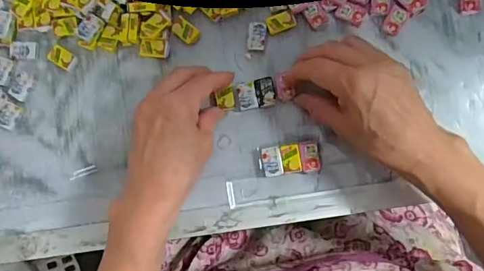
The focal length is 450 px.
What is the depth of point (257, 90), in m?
0.412
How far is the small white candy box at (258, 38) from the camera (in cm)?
42.0
